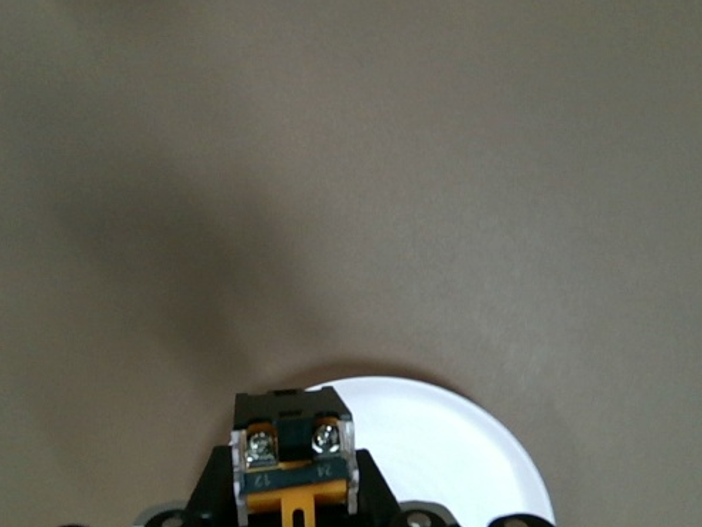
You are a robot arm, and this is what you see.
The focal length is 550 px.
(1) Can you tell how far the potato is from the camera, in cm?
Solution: no potato in view
(2) Work out how far the pale plate near [449, 452] is from point [301, 462]. I need it in cm.
Solution: around 17.5cm
(3) Would you say the orange switch or point [27, 279] is farther from the camera?
Solution: point [27, 279]
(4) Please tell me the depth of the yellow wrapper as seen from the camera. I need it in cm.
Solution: yellow wrapper not found
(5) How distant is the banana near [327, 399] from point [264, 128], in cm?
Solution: banana not visible
